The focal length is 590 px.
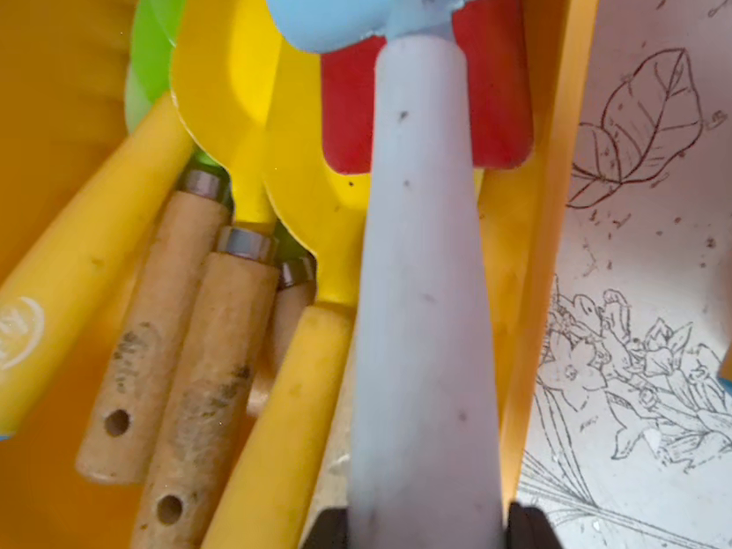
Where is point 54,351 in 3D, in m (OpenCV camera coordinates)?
(-0.084, 0.018, 0.176)

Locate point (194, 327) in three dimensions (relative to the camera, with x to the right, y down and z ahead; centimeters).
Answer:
(-4.9, 1.3, 18.2)

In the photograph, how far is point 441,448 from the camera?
0.271 ft

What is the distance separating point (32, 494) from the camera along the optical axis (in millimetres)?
196

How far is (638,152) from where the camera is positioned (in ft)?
0.585

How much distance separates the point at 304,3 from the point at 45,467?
6.20 inches

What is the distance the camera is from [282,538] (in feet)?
0.488

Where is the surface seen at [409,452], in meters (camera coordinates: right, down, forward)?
(0.006, 0.022, 0.083)

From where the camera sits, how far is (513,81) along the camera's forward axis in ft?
0.475

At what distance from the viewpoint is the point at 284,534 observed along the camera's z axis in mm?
149

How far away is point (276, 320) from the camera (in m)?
0.194

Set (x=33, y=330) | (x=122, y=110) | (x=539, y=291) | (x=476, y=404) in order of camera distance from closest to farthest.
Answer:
1. (x=476, y=404)
2. (x=539, y=291)
3. (x=33, y=330)
4. (x=122, y=110)

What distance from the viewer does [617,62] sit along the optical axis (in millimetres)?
177

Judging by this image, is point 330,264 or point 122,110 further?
point 122,110

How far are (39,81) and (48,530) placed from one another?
0.122 metres

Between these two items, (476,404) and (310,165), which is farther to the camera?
(310,165)

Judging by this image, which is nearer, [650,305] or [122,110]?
[650,305]

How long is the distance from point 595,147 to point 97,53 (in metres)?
0.162

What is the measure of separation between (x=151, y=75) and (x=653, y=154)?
0.163m

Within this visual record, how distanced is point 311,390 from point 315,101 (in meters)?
0.081

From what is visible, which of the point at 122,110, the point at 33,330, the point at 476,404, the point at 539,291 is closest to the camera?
the point at 476,404

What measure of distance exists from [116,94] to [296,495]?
13.6cm

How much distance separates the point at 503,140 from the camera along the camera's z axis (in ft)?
0.474
